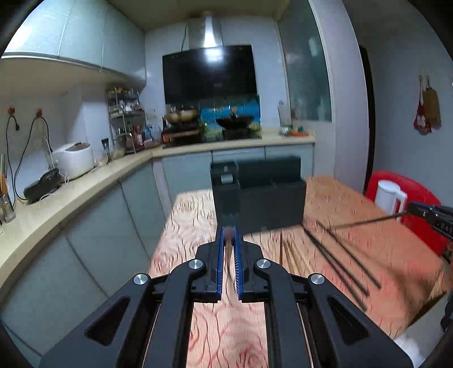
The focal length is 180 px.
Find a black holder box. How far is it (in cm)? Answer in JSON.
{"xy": [257, 196], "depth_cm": 35.9}
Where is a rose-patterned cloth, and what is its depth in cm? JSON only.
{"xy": [228, 330], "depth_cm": 18.6}
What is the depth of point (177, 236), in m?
0.41
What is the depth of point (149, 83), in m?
1.43
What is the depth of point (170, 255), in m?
0.35
